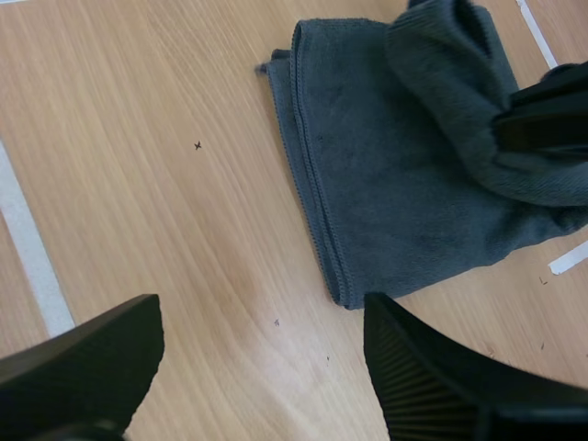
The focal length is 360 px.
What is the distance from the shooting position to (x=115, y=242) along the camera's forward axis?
200mm

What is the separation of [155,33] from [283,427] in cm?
25.8

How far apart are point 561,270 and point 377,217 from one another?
0.577 ft

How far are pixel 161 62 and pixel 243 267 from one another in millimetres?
141

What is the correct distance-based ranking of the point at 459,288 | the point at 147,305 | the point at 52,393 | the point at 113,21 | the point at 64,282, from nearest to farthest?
the point at 52,393 → the point at 147,305 → the point at 64,282 → the point at 113,21 → the point at 459,288

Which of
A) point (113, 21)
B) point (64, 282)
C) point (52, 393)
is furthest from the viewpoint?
point (113, 21)

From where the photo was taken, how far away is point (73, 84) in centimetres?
21.0

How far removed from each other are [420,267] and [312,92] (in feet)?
0.465

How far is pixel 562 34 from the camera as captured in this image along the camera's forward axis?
350 mm

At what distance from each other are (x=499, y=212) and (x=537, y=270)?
0.212 feet

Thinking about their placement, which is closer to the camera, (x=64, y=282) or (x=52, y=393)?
(x=52, y=393)

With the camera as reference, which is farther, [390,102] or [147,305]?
[390,102]

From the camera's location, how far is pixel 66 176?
0.654 feet

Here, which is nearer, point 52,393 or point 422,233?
point 52,393

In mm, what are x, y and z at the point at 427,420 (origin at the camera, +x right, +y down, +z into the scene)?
(25, 39, 69)

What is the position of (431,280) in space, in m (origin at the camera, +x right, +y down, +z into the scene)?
(0.090, 0.042, 0.246)

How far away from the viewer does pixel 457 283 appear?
0.260 meters

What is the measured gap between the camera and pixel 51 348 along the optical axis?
78 mm

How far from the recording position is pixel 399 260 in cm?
24.0

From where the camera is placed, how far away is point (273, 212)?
9.08 inches

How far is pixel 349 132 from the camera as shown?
251 millimetres

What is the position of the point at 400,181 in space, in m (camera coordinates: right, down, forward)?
(0.071, -0.027, 0.254)

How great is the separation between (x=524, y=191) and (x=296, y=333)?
0.558 feet
